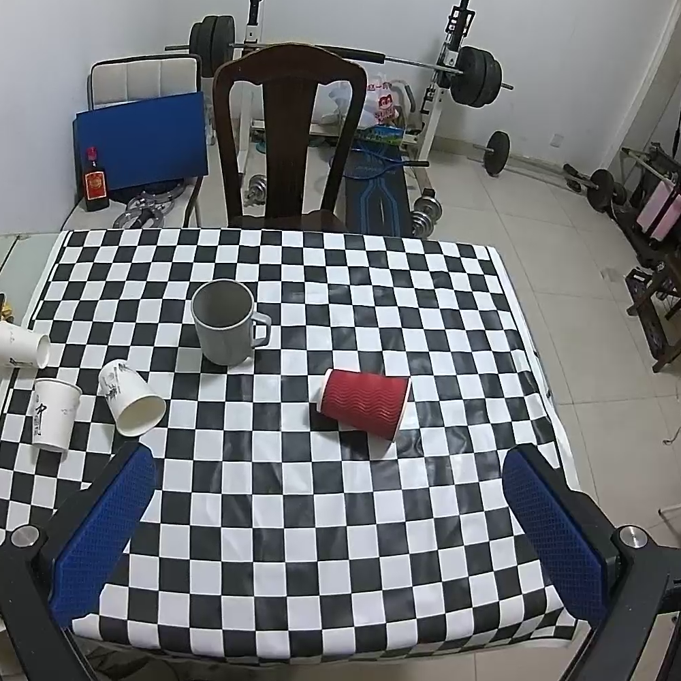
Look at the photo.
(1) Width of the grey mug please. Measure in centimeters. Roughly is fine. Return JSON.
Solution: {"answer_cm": 11}
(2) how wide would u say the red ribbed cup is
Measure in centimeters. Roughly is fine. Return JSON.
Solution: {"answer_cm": 8}
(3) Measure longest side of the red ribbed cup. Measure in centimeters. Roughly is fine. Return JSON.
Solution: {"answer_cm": 12}
